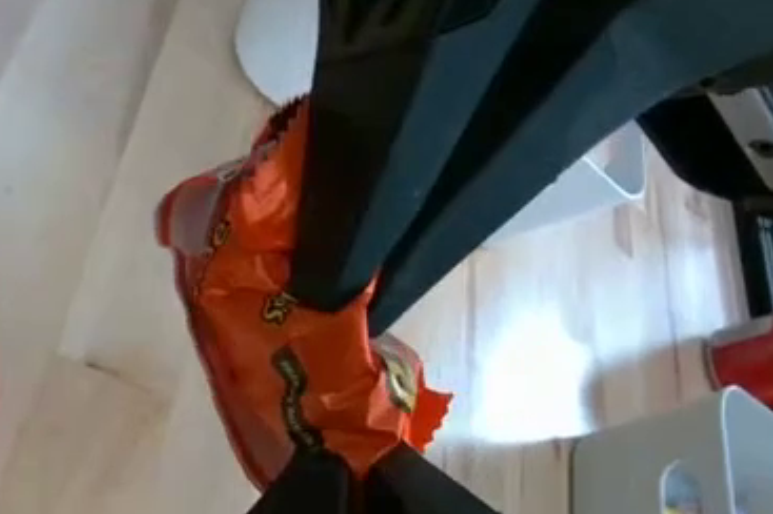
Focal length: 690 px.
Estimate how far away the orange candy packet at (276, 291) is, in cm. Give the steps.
Real size ≈ 4.9 cm
Edge pixels: (217, 170), (366, 472)
Size in the image = √((366 - 217)² + (472 - 170)²) = 337 px
Depth = focal length × real size / size in the image = 690 × 4.9 / 337 = 10.0 cm
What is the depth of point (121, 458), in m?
0.22
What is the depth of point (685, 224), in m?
0.55
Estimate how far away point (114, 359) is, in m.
0.23
